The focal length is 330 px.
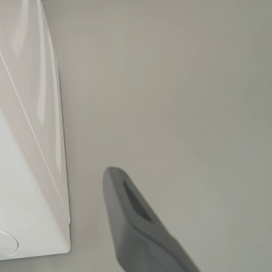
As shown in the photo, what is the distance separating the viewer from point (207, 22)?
0.72 m

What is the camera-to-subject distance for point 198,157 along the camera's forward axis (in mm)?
504

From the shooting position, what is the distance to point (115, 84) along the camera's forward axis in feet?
2.03

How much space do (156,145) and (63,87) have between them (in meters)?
0.22

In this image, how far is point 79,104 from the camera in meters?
0.59

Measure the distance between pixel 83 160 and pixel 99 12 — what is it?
446 millimetres

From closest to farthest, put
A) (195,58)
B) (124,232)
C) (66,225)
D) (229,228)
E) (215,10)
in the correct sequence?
1. (124,232)
2. (66,225)
3. (229,228)
4. (195,58)
5. (215,10)

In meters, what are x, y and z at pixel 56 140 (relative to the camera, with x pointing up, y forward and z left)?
(-0.006, 0.424, 0.102)

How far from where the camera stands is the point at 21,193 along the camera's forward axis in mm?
269

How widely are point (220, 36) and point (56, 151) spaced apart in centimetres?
43.1

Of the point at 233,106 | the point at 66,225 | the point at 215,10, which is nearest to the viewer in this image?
the point at 66,225

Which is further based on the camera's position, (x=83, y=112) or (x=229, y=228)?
(x=83, y=112)

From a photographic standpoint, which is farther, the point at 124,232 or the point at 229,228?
the point at 229,228

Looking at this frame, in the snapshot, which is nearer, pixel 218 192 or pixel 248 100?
pixel 218 192

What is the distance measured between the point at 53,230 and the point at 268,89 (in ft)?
1.35

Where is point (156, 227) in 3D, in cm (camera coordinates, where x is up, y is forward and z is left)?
(-2.2, 8.4, -0.4)

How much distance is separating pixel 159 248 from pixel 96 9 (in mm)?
809

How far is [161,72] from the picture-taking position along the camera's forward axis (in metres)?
0.63

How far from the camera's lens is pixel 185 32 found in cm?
70.5

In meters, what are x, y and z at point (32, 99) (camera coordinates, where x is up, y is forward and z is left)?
(0.036, 0.307, 0.098)

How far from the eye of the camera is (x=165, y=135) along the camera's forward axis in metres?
0.53

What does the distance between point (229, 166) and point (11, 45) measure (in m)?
0.34

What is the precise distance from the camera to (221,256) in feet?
1.36
